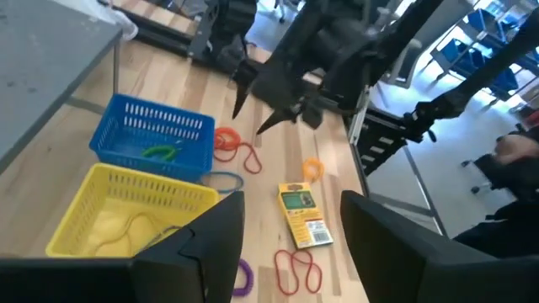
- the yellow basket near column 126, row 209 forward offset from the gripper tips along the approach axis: 21.0 centimetres
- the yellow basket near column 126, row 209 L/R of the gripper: left
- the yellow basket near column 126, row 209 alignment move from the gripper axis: 19.9 centimetres to the left / 13.4 centimetres down
